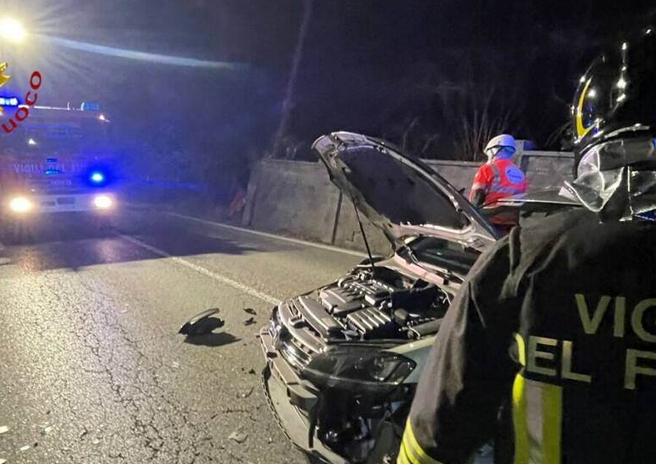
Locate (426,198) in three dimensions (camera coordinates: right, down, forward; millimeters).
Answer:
(654, -224, 3577)

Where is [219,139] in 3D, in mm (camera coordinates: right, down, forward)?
(-4735, -4000, 22594)

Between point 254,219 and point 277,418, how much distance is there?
10712 millimetres

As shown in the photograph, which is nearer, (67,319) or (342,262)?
(67,319)

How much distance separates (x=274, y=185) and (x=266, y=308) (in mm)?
7317

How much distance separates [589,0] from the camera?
42.4 feet

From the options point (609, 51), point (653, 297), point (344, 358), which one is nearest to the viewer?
point (653, 297)

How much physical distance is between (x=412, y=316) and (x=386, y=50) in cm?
1649

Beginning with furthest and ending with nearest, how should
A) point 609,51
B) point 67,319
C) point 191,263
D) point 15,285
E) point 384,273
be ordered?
point 191,263, point 15,285, point 67,319, point 384,273, point 609,51

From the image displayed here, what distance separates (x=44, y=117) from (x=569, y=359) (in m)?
11.5

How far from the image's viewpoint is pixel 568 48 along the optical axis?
1384cm

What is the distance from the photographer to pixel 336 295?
333cm

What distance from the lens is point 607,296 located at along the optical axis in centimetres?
112

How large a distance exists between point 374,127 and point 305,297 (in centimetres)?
1575

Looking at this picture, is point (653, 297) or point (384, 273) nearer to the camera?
point (653, 297)

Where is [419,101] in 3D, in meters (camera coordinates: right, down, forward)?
(2.97, -4.26, 17.54)

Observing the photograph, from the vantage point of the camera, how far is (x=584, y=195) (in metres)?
1.20

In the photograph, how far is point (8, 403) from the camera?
142 inches

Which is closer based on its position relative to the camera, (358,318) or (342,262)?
(358,318)

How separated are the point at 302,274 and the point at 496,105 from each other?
10140 millimetres

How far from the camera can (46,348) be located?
4.60 m

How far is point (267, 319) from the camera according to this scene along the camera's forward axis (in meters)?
5.53

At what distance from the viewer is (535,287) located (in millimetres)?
1190
